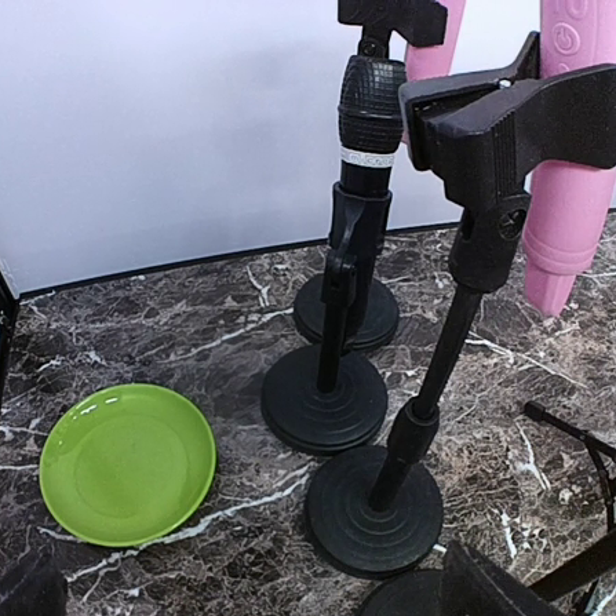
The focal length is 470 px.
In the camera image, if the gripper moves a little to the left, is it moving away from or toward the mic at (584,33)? away from
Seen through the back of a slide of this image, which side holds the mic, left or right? left
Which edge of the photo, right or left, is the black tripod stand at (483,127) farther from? left
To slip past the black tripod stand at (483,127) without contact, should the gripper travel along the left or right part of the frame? left
